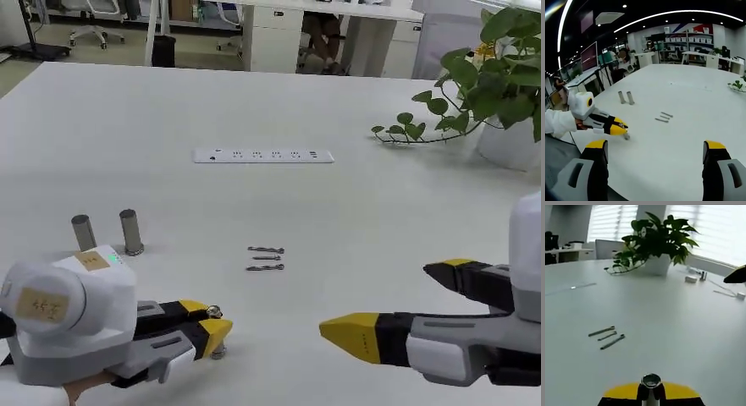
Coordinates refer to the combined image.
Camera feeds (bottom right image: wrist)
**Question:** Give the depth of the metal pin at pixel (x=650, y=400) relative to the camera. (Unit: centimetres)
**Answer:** 9.9 centimetres.

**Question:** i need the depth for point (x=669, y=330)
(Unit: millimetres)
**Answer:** 293 millimetres.

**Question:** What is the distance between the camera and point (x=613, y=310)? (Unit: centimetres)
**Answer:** 34.4 centimetres.

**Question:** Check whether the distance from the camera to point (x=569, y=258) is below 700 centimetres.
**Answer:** Yes.

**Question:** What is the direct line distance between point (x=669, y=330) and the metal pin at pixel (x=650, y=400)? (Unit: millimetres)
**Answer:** 199 millimetres.

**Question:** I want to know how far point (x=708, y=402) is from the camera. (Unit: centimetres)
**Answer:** 14.3 centimetres.

